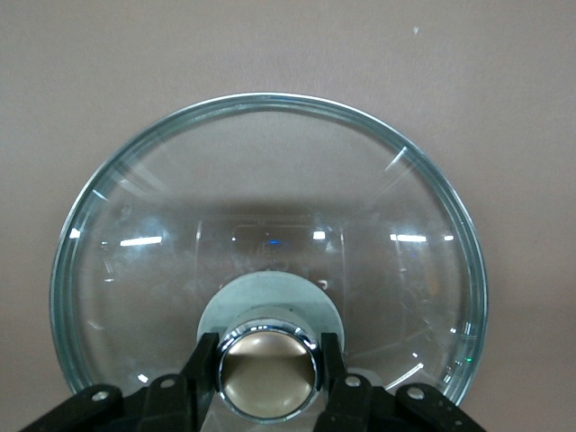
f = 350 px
Can you measure the surface at <218, 193> to the surface at <562, 248> in cm? No need to be exact. Answer in JSON.
Answer: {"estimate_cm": 20}
Please tell me the depth of the surface at <198, 309> as seen from the camera. Report lengths in cm. No need to be exact. Answer in JSON.
Answer: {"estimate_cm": 20}
What is the distance between the camera and the knob in cm? No need to be exact. Answer in JSON.
Answer: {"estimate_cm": 14}
